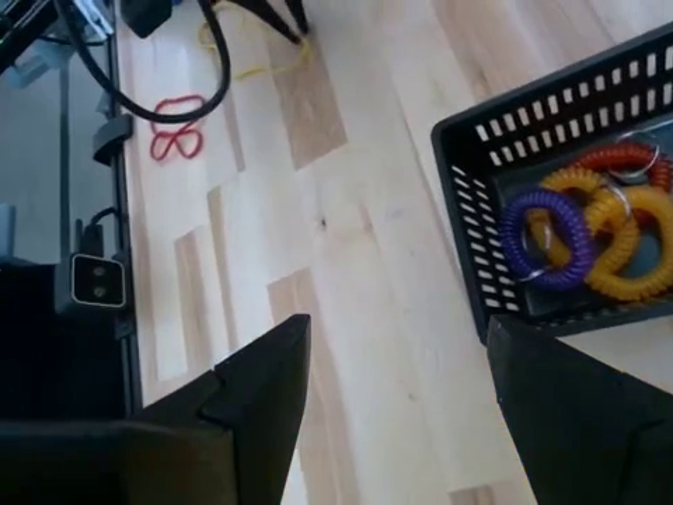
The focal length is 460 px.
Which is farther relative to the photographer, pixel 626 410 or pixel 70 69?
pixel 70 69

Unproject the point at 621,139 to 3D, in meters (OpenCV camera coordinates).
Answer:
(0.146, -0.058, 0.224)

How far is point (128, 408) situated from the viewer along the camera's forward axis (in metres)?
0.378

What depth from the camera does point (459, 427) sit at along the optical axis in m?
0.239

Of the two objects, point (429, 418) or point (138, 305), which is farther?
point (138, 305)

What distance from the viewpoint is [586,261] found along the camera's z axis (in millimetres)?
190

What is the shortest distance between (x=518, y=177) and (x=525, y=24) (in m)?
0.099

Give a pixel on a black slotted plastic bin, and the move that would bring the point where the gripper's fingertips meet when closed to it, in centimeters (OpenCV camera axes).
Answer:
[637, 184], offset (13.1, -5.2, 10.5)

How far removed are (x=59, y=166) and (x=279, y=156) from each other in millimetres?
2343

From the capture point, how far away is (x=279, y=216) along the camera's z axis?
33.8 cm

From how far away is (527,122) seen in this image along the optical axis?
0.220 metres

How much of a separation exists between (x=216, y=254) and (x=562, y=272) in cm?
25.5

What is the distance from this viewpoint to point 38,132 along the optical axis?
2457 mm

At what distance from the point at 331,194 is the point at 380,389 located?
134 millimetres

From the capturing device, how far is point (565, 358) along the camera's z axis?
0.253 ft

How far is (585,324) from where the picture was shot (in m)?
0.173

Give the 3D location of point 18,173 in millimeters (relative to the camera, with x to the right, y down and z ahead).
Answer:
(-1679, -419, 2470)

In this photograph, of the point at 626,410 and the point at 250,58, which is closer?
the point at 626,410
